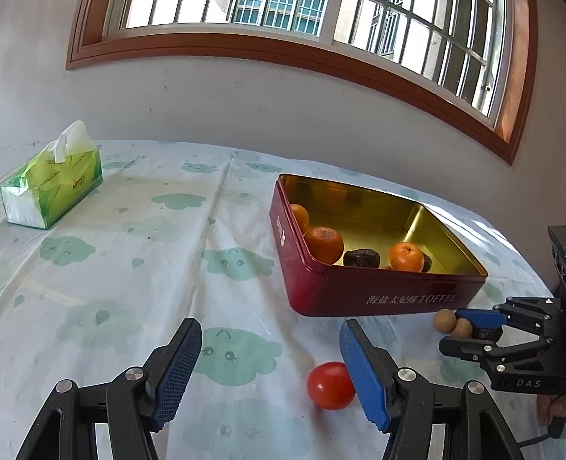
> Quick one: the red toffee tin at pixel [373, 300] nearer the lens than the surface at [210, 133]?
yep
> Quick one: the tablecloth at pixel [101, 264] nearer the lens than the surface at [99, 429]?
nope
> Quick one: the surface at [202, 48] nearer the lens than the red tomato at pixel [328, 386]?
nope
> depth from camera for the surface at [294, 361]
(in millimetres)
157 millimetres
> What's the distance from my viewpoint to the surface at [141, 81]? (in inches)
21.3 inches
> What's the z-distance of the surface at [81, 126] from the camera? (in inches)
9.3 inches
